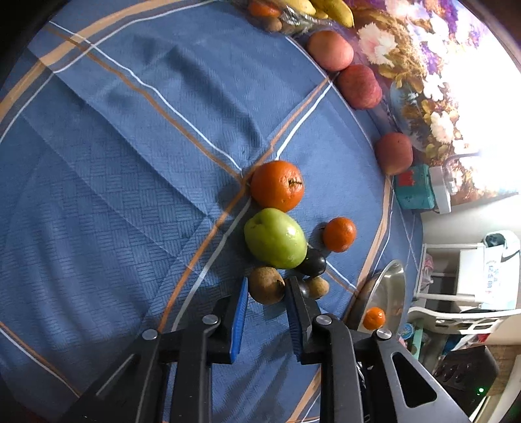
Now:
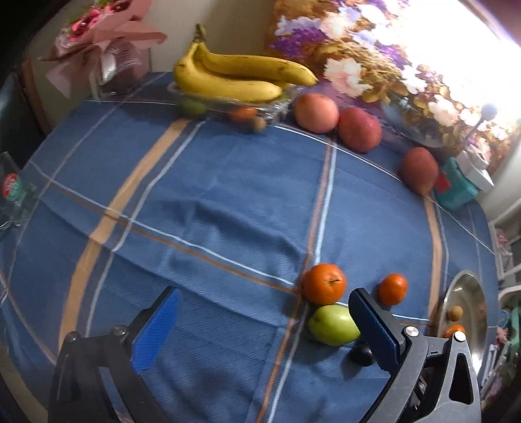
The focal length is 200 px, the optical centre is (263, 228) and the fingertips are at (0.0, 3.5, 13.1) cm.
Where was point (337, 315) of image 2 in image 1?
[287, 223]
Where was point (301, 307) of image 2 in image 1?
[241, 203]
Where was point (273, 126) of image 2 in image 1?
[284, 35]
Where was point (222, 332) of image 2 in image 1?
[131, 199]
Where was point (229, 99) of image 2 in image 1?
out of view
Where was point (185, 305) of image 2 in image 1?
[100, 149]
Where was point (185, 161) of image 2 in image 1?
[182, 17]
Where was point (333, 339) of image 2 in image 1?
[272, 254]
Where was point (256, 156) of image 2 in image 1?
[256, 44]
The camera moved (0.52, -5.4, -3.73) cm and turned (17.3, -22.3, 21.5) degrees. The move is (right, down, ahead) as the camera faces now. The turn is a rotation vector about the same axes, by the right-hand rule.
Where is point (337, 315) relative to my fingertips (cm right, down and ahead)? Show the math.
Same point in image 1: (287, 223)
Lens distortion: too large to triangulate
Estimated depth: about 14.9 cm
Right of the camera: about 6.2 cm
Down from the camera: about 7.3 cm
Offset = (right, down, depth) - fingertips = (6.2, 7.3, 14.9) - (0.0, 3.5, 13.1) = (6.2, 3.8, 1.8) cm
Between the fingers? no
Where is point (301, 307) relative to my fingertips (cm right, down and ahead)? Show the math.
Same point in image 1: (241, 203)
Lens distortion: too large to triangulate
Estimated depth: about 17.6 cm
Right of the camera: about 3.6 cm
Down from the camera: about 7.5 cm
Offset = (right, down, depth) - fingertips = (3.6, 7.5, 17.6) - (0.0, 3.5, 13.1) = (3.6, 4.0, 4.5) cm
Between the fingers? no
